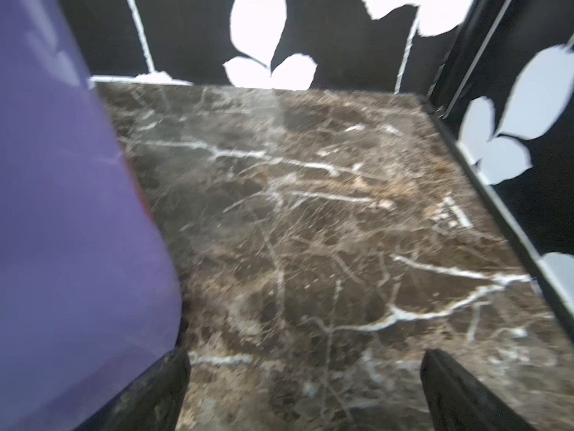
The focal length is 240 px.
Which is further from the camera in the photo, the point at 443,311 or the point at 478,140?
the point at 478,140

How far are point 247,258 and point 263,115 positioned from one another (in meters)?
0.203

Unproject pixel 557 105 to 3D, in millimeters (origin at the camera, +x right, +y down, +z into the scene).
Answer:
(293, -111, 244)

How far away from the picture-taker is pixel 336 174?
10.37 inches

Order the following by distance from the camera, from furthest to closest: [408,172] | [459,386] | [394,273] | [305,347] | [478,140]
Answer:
1. [478,140]
2. [408,172]
3. [394,273]
4. [305,347]
5. [459,386]

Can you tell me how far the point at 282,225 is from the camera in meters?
0.221

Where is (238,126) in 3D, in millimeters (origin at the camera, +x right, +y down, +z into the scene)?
(-60, -104, 312)

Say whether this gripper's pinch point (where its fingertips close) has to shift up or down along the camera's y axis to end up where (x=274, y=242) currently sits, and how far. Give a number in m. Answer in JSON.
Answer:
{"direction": "up", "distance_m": 0.031}

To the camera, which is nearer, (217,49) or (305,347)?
(305,347)

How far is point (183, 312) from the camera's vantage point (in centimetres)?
17.5

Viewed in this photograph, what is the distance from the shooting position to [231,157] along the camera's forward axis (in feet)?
0.902

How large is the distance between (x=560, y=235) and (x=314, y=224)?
0.878 feet

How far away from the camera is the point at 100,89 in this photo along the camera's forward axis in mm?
353

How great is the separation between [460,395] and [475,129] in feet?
1.353

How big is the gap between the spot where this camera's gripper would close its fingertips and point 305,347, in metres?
0.074

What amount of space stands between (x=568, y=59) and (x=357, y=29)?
0.244 m

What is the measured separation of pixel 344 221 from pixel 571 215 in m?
0.238

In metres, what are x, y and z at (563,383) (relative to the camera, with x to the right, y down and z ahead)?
(0.186, 0.105, 0.147)

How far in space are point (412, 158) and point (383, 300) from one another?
0.180m

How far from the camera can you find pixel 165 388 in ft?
0.266

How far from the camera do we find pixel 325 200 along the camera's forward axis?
0.240 metres

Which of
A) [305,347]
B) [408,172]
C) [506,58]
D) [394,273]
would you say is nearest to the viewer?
[305,347]

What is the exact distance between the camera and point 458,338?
0.539ft

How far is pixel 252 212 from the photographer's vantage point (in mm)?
230

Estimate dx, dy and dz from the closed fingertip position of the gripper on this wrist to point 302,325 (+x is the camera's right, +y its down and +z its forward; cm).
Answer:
(0.4, 2.0, 7.6)

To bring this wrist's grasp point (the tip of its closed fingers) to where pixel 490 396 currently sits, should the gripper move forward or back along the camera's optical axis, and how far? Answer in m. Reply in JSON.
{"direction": "back", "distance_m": 0.030}

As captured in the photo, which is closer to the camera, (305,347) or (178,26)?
(305,347)
